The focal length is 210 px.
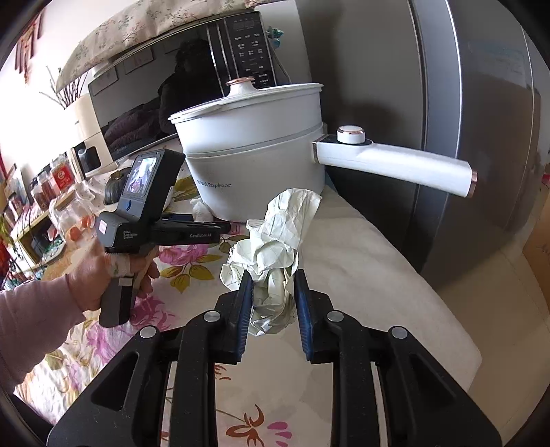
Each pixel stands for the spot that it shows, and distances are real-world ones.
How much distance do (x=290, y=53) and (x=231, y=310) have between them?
2.595ft

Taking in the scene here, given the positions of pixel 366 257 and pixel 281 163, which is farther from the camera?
pixel 281 163

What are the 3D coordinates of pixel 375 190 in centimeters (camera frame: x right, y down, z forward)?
(23.0, -7.8, 44.6)

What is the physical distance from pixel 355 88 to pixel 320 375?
51.2cm

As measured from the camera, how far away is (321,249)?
0.809 ft

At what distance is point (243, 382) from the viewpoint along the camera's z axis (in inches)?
5.54

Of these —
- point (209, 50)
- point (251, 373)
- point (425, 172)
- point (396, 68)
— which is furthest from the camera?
point (209, 50)

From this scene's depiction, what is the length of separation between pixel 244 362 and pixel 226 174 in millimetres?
209

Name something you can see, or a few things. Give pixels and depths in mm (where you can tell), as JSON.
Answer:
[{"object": "grey fridge", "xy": [464, 103]}, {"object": "pale crumpled paper", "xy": [272, 261], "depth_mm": 123}]

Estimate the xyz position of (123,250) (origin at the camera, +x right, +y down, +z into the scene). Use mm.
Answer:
(-144, 25, 164)

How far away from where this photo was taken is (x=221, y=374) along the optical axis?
0.486 feet

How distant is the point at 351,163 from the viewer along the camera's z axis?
0.768 feet

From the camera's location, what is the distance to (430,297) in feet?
0.527

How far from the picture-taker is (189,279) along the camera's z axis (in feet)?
0.812

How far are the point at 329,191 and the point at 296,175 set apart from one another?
0.324ft

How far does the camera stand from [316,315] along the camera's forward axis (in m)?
0.079

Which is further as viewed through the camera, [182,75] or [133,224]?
[182,75]

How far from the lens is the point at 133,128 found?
392 mm
